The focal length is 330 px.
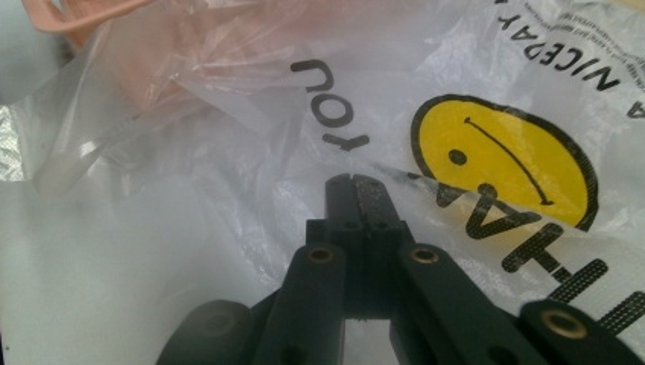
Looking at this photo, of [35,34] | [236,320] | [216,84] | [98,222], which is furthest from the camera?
[35,34]

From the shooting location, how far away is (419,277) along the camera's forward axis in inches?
2.47

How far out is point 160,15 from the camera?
7.89 inches

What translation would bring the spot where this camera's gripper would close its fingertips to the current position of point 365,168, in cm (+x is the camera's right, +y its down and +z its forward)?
(2.0, -1.8, 10.4)

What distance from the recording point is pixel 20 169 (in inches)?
9.27

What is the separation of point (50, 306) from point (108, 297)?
0.108 feet

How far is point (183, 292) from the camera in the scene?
7.35 inches

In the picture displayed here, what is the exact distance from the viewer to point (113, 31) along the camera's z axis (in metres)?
0.188

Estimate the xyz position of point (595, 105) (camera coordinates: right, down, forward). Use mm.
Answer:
(164, -46, 195)

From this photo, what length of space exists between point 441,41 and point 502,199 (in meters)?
0.134

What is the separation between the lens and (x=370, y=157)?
0.722ft

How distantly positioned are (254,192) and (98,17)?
128 millimetres

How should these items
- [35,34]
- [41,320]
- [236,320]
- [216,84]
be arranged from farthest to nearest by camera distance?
[35,34] > [216,84] > [41,320] > [236,320]

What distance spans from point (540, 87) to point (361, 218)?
201 millimetres

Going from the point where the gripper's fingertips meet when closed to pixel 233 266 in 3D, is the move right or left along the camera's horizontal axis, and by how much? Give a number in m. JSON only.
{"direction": "left", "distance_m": 0.060}

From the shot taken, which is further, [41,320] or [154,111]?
[154,111]

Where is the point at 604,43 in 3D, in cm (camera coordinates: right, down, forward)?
(17.2, -8.5, 19.9)

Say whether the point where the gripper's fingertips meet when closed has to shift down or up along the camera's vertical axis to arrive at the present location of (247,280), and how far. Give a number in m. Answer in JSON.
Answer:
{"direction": "down", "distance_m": 0.047}

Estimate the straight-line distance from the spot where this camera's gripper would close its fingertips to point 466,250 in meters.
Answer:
0.103

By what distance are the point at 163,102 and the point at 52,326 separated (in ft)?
0.506

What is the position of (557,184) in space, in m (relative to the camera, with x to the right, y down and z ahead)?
(0.138, 0.001, 0.191)

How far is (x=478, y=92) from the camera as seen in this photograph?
9.37 inches

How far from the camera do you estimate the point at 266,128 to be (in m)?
0.234

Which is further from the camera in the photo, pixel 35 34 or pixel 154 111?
pixel 35 34

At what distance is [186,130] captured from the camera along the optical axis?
24.0 cm

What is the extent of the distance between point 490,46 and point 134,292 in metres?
0.291

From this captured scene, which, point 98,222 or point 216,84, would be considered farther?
point 216,84
